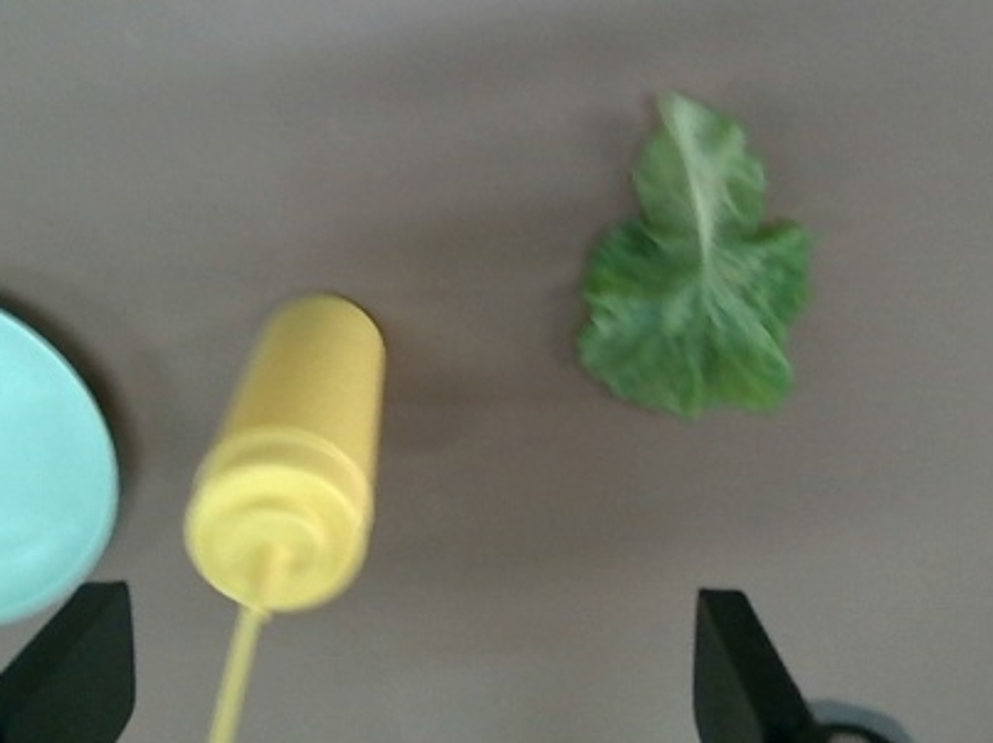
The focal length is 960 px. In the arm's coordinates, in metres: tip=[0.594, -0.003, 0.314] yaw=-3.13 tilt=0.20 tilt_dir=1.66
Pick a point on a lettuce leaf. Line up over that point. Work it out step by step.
Lettuce leaf: pixel (692, 290)
Spot straight below the gripper: (446, 185)
Offset right in the picture: about 0.119 m
Offset up in the picture: about -0.050 m
Picture right, in the arm's axes = (cos(yaw), sin(yaw)) = (cos(-3.13), sin(-3.13)) = (-1.000, -0.012)
Picture up, in the arm's axes = (-sin(yaw), cos(yaw)) = (0.012, -1.000)
Move = offset right * picture right + offset up * picture up = 0.119 * (-1.000, -0.012) + (-0.050) * (0.012, -1.000) = (-0.120, 0.049) m
New position = tip + move = (0.594, -0.003) + (-0.120, 0.049) = (0.474, 0.046) m
Length of the move = sqrt((-0.120)^2 + 0.049^2) = 0.130 m
Lined up to begin with (within 0.02 m)? 0.130 >= 0.02, so no
